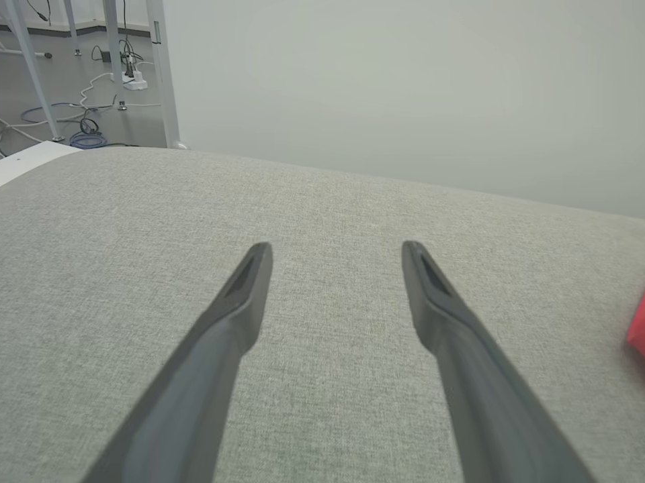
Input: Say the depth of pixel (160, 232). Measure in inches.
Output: around 10.1 inches
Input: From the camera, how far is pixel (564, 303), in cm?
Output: around 24.4 centimeters
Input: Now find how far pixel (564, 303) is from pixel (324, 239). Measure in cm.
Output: around 18.9 centimeters
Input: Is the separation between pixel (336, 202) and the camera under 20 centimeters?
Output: no
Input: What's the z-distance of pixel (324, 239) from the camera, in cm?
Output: around 27.1 centimeters
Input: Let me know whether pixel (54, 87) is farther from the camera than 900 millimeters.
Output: yes
